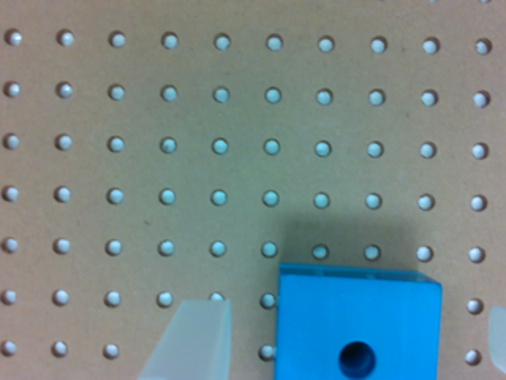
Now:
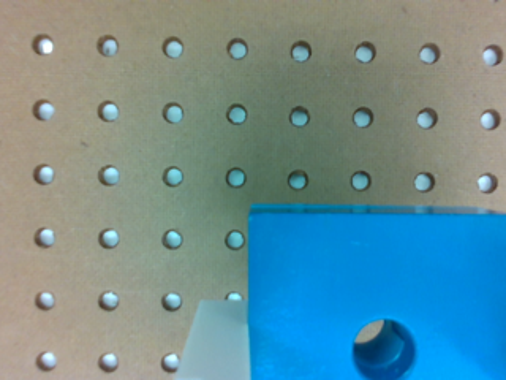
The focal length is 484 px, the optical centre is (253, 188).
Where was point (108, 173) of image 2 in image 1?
[165, 246]
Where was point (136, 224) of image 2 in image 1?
[188, 288]
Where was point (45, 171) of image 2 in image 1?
[114, 245]
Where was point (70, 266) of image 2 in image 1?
[133, 324]
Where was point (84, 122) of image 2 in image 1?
[147, 205]
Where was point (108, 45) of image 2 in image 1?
[167, 143]
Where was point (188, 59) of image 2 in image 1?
[232, 155]
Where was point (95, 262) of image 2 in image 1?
[154, 320]
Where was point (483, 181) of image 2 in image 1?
[473, 253]
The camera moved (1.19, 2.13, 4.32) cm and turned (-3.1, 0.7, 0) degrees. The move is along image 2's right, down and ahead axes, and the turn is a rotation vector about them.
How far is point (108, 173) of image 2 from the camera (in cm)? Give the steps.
Match in image 1: (165, 246)
Lens distortion: small
With the camera's turn undone = (165, 246) rotated by (3.1, -0.7, 0) degrees = (159, 220)
Parallax in x = 159 - 108 = 51 px
Pixels from centre = 159 - 253 = -94 px
Depth = (focal length · move right - pixels from centre · move ahead) / parallax = (484 · 1.19 - (-94) · 4.32) / 51 = (575.96 - (-406.08)) / 51 = 982.04 / 51 = 19.3 cm
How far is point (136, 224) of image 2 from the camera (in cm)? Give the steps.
Match in image 1: (188, 288)
Lens distortion: small
With the camera's turn undone = (188, 288) rotated by (3.1, -0.7, 0) degrees = (183, 261)
Parallax in x = 183 - 136 = 47 px
Pixels from centre = 183 - 253 = -70 px
Depth = (focal length · move right - pixels from centre · move ahead) / parallax = (484 · 1.19 - (-70) · 4.32) / 47 = (575.96 - (-302.4)) / 47 = 878.36 / 47 = 18.7 cm
